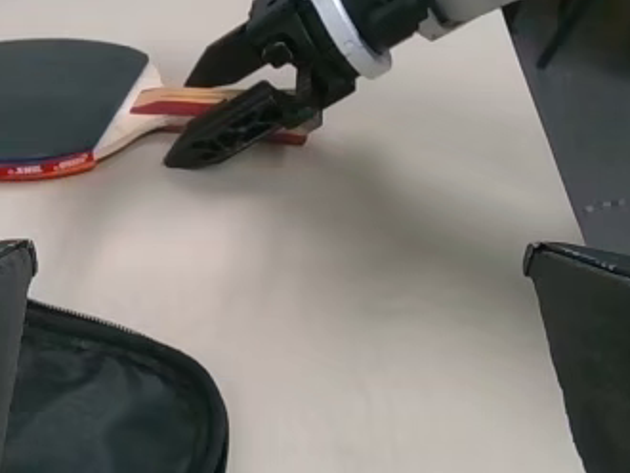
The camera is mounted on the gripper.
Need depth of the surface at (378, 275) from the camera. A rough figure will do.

33 centimeters

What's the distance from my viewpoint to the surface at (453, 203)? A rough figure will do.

37 centimeters

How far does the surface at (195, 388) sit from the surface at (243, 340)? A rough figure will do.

3 centimeters

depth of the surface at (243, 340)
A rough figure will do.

29 centimeters

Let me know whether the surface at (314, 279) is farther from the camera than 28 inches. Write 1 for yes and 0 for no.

0

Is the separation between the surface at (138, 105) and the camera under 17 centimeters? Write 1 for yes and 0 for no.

0

